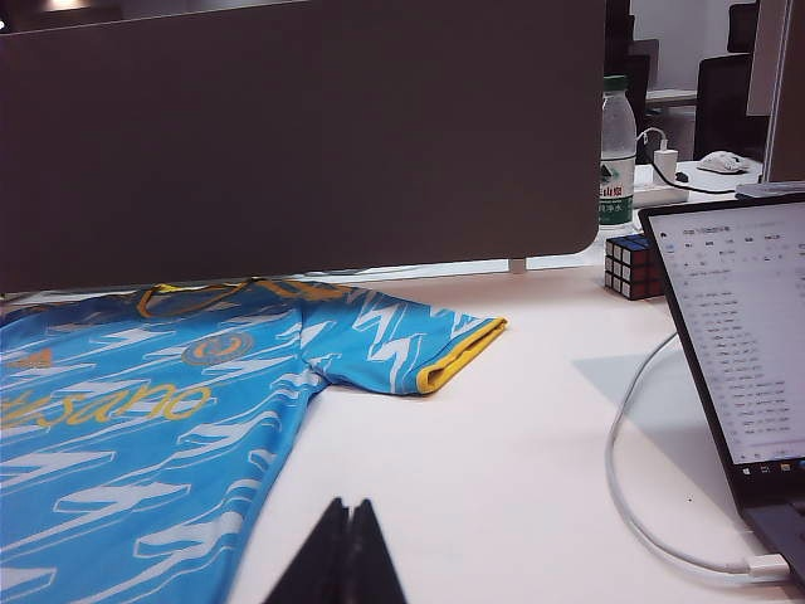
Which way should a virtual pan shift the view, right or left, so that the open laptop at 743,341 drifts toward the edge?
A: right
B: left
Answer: B
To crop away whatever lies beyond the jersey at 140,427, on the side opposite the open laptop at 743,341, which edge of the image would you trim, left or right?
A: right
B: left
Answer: B
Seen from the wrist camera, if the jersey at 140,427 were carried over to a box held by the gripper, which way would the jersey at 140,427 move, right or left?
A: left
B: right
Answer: B
